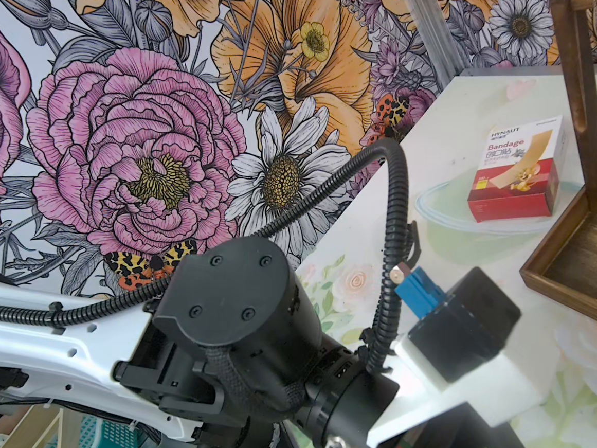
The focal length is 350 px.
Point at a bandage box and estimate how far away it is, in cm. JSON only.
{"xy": [514, 187], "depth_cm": 46.7}
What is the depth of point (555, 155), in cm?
46.1
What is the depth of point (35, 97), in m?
0.509
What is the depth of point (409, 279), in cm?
14.2
